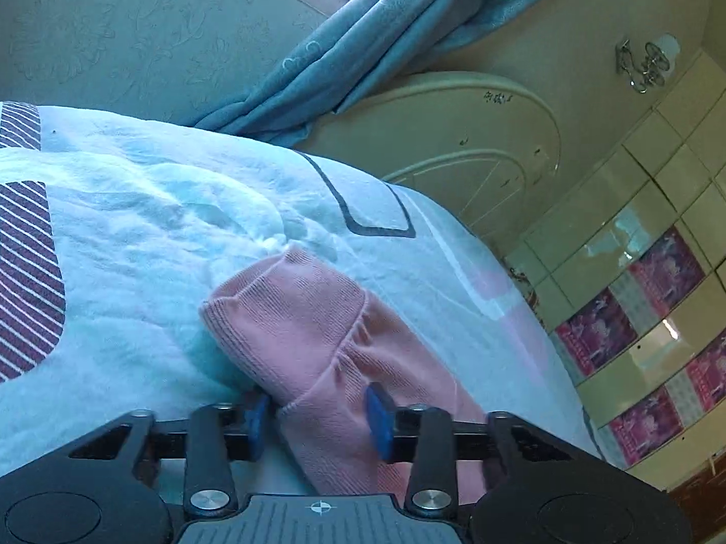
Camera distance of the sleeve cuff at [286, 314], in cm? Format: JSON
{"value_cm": 14.9}
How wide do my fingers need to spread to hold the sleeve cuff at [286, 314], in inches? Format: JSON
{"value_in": 2.0}
